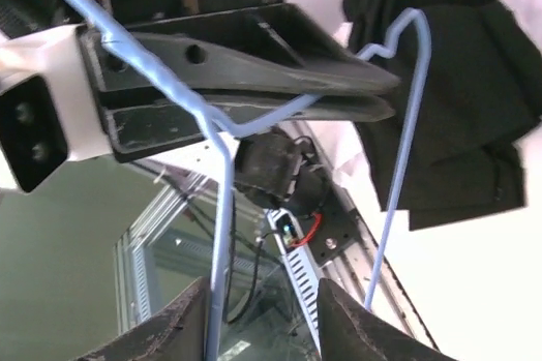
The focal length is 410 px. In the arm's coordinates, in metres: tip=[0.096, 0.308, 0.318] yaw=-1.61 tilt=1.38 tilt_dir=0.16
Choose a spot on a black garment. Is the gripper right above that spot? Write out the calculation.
Black garment: at (487, 96)
Where the gripper would land: (512, 355)
Error right in the picture ≈ 0.042 m (measured in the arm's xy plane; from this camera angle, the point appears left of the landing spot)
Error up in the picture ≈ 0.228 m
Picture right, in the arm's axes = (cos(yaw), sin(yaw)) = (cos(-1.61), sin(-1.61)) = (-0.039, -0.999)
Picture up, in the arm's axes = (-sin(yaw), cos(yaw)) = (0.999, -0.039)
Move = error right × picture right + error up × picture up = 0.042 × (-0.039, -0.999) + 0.228 × (0.999, -0.039) = (0.226, -0.051) m
Goal = tip + move = (0.096, 0.308) + (0.226, -0.051) = (0.322, 0.257) m
Length of the move = √(0.226² + (-0.051)²) = 0.232 m
Lined up (within 0.02 m)? 0.232 ≥ 0.02, so no
